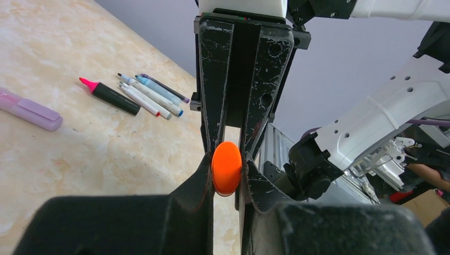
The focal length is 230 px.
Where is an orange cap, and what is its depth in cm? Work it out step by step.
Location: (227, 159)
Edge pixels: (226, 141), (226, 195)
Span in pixels = 195 - 141 = 54 px
Physical span ≈ 2.7 cm
Distance = focal length * physical span / span in pixels = 230 * 2.7 / 54 = 11.5 cm
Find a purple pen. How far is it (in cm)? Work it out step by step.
Location: (30, 111)
Edge pixels: (24, 119), (32, 101)
Span in pixels = sqrt((32 - 24)^2 + (119 - 101)^2) = 20 px
Physical span ≈ 2.2 cm
Distance = focal length * physical span / span in pixels = 230 * 2.2 / 20 = 25.3 cm
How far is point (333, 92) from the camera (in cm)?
66.5
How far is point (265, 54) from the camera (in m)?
0.14
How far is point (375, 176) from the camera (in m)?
1.21
